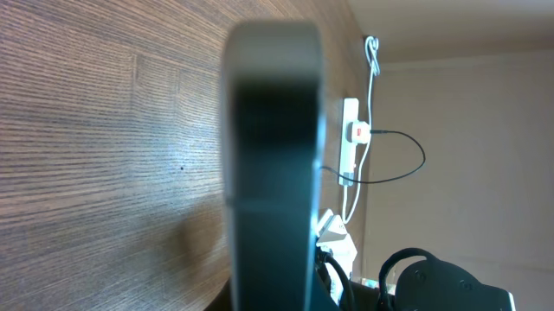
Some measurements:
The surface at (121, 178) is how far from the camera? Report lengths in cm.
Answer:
The surface at (121, 178) has a depth from the camera of 17.7 centimetres.
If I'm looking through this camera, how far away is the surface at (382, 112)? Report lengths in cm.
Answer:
In this image, the depth of the surface at (382, 112) is roughly 100.1 centimetres.
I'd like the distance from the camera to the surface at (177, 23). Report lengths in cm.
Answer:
From the lens, the surface at (177, 23) is about 20.9 centimetres away.
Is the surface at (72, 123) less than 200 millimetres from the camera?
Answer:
yes
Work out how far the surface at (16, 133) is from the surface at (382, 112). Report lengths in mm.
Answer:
In the real scene, the surface at (16, 133) and the surface at (382, 112) are separated by 1013 millimetres, point to point.
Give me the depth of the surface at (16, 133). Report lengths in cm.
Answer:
The camera is separated from the surface at (16, 133) by 13.0 centimetres.
